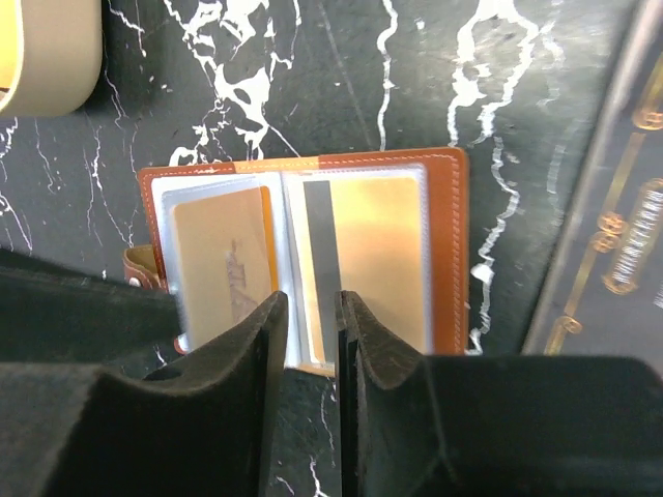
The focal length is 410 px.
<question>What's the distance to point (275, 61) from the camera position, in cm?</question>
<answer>About 16.8 cm from the camera.</answer>
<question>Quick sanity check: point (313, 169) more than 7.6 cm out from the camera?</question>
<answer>yes</answer>
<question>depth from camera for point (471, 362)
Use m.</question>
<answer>Its depth is about 0.034 m.</answer>
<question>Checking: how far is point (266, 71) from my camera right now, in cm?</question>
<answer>The depth is 17.0 cm.</answer>
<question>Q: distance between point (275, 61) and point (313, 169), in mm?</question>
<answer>Just about 48 mm.</answer>
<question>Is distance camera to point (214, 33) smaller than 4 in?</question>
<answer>no</answer>
